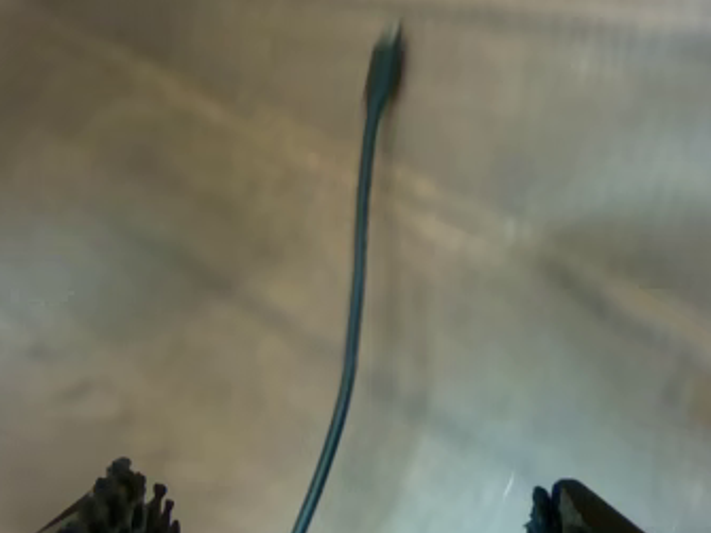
Query: Do you think the surface at [684, 198] or the surface at [226, 266] is closer to the camera?
Result: surface at [684, 198]
Query: Which lies at the greater depth: the surface at [66, 500] or the surface at [499, 122]?
Result: surface at [66, 500]
Query: What's the depth of the surface at [255, 69] in this frame (cm)? Leave out the unit.
Result: 27.2
